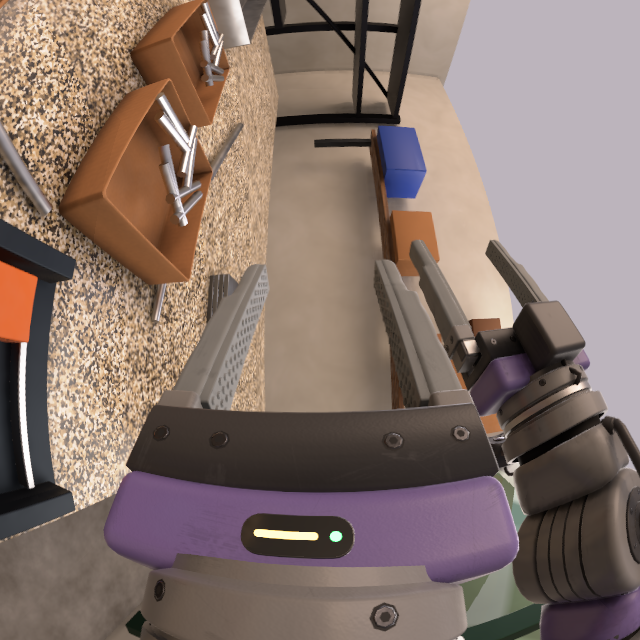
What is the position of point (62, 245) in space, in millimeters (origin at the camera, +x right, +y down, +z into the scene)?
(-325, -94, 263)

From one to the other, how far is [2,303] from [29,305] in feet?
0.102

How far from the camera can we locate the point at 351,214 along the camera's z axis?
7.038ft

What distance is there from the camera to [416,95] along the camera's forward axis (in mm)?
2417

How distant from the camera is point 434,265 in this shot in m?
0.209

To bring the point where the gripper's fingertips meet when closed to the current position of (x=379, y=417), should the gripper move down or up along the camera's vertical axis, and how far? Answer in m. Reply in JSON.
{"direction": "down", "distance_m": 0.047}

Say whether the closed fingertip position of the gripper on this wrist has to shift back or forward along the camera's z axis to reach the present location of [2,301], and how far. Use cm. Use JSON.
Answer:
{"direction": "back", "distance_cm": 3.0}

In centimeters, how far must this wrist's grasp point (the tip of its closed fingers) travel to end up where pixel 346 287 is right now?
189.1

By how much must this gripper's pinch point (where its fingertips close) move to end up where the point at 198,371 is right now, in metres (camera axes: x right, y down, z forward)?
(-0.040, 0.043, -0.076)

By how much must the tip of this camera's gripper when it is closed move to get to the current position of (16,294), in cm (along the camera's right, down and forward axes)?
(-25.5, 0.5, -1.4)

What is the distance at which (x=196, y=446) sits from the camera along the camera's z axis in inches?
2.20

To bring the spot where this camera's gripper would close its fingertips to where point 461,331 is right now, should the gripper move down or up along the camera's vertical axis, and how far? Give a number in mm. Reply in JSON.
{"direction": "down", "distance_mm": 33}

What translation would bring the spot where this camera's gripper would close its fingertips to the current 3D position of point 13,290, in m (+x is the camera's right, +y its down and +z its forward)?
(-0.255, 0.001, -0.018)

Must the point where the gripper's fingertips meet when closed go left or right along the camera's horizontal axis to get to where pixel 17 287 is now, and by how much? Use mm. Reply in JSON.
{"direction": "left", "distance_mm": 255}

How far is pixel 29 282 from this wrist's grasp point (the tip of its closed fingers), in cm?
25.5

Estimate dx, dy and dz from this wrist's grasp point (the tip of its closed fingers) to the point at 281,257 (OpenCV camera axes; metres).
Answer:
(-0.281, -0.430, 1.935)

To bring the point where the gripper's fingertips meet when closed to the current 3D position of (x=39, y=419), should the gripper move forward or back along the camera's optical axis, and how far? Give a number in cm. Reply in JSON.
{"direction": "forward", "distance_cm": 3.3}

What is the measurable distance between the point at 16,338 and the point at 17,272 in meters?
0.056

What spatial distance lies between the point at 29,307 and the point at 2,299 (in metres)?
0.032

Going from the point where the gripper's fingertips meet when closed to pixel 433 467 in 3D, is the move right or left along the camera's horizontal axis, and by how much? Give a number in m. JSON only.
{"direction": "right", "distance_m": 0.022}
